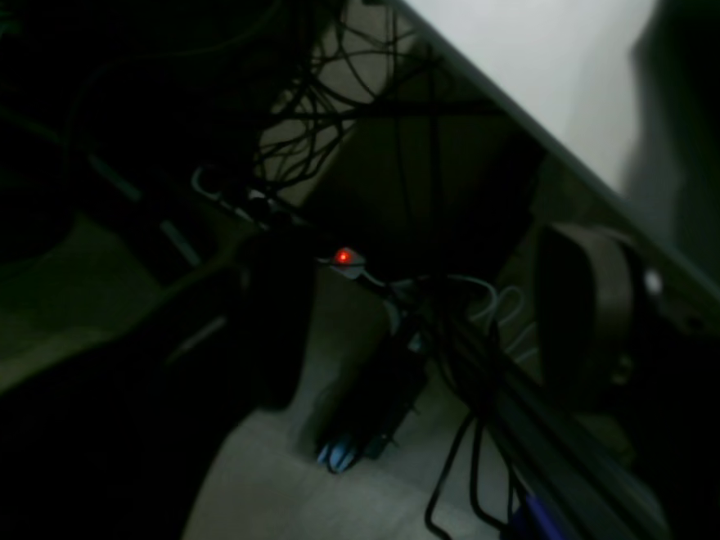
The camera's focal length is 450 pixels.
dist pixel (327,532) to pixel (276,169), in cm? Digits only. 77.2
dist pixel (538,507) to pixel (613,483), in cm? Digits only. 6.7
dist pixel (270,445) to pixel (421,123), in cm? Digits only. 69.9
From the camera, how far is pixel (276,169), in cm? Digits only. 82.1
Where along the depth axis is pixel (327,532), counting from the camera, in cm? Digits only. 98.2
